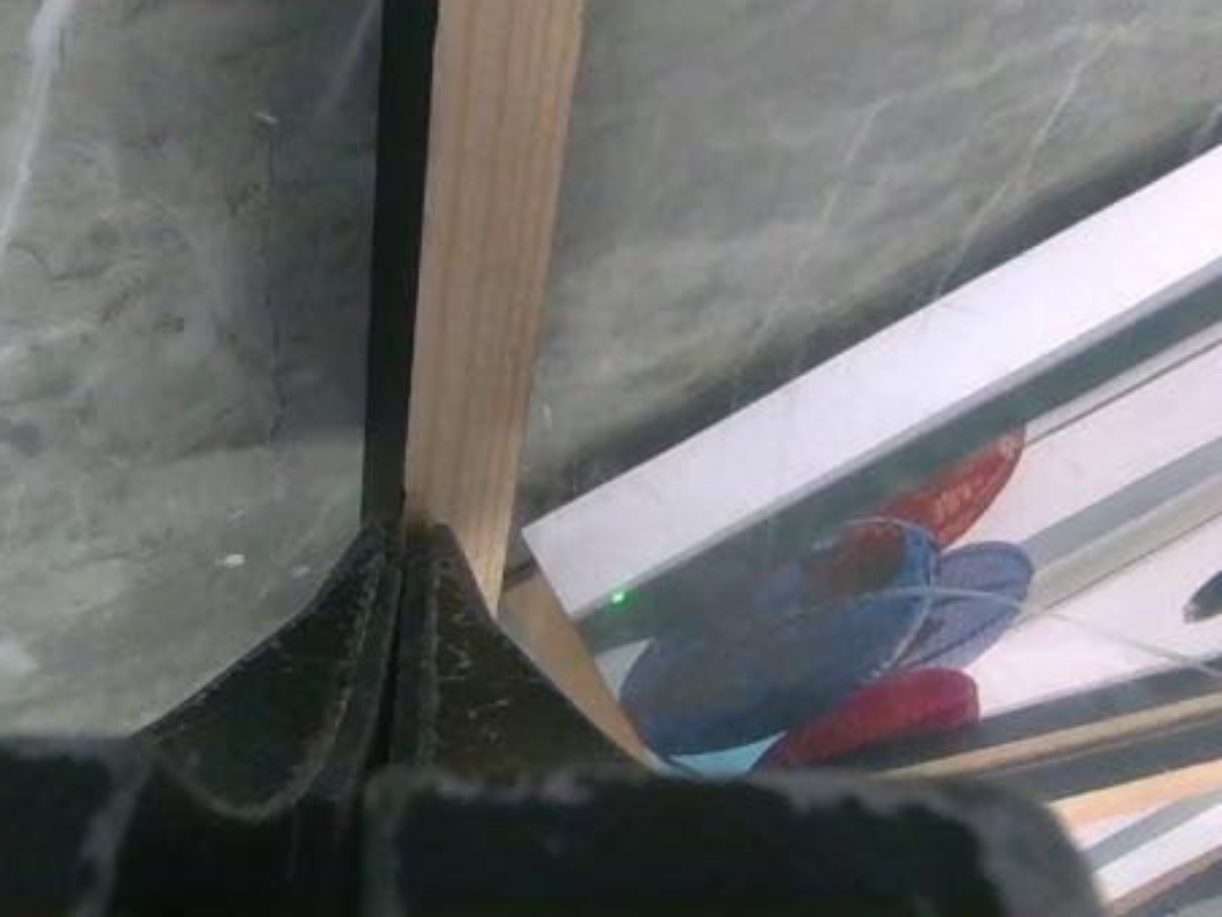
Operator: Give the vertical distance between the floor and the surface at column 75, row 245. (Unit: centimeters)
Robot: roughly 0.0 centimetres
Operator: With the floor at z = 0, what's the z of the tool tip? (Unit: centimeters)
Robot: roughly 1.9 centimetres
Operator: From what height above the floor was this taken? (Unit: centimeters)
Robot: roughly 12.2 centimetres
